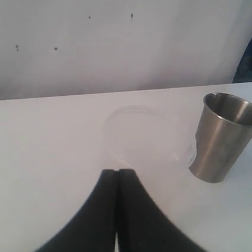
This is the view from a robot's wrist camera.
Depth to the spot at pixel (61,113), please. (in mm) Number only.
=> 526
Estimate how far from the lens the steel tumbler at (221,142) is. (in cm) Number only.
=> 40.4
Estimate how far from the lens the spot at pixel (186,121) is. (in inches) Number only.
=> 23.2
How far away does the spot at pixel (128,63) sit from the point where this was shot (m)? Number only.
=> 0.628
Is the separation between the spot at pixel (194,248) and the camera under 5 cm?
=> No.
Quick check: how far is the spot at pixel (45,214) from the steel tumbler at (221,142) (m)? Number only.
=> 0.245
